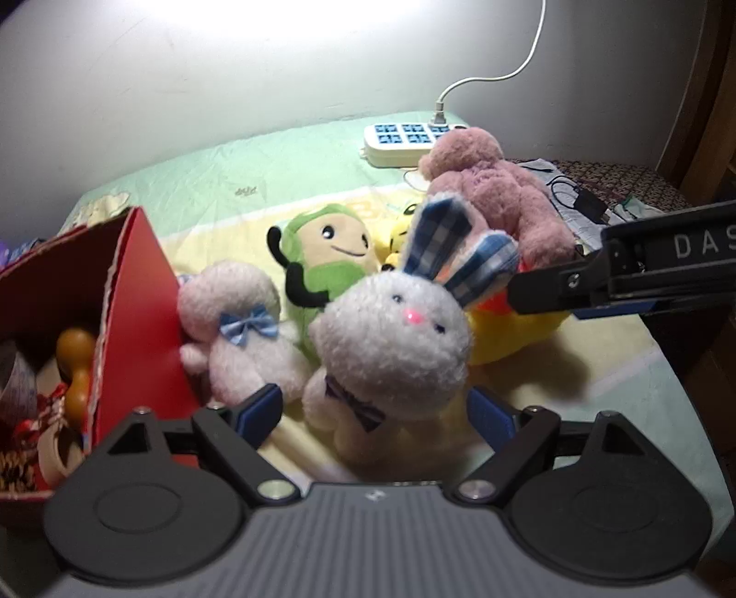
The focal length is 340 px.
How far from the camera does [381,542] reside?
4.6 cm

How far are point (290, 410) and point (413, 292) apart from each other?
0.14m

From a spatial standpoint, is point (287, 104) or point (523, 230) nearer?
point (523, 230)

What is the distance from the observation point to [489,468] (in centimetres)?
6.7

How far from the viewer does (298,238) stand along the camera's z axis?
0.27 metres

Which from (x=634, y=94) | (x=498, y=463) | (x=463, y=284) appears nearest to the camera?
(x=498, y=463)

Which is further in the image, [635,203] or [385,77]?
[635,203]

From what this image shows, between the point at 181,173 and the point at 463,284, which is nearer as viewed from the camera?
the point at 463,284

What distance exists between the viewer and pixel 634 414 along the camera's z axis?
0.24 metres

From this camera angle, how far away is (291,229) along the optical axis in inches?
10.90

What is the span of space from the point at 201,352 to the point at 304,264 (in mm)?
102

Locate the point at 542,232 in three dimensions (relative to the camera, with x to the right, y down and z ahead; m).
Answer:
(0.116, -0.052, 0.219)

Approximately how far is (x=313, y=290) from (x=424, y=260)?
9.1 cm

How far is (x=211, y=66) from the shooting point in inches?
15.96

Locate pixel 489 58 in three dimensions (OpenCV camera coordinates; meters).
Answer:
(0.240, -0.537, 0.570)

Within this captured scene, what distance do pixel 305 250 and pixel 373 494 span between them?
222 millimetres

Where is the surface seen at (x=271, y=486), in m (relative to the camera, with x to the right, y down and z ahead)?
(-0.022, 0.037, 0.061)

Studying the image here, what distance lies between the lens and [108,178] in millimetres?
450

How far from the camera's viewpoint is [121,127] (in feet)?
1.31

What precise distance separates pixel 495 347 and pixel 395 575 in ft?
0.75

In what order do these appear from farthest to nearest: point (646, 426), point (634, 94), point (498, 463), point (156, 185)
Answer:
point (634, 94)
point (156, 185)
point (646, 426)
point (498, 463)

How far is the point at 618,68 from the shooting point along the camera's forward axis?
65.4 centimetres

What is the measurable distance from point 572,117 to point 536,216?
847mm
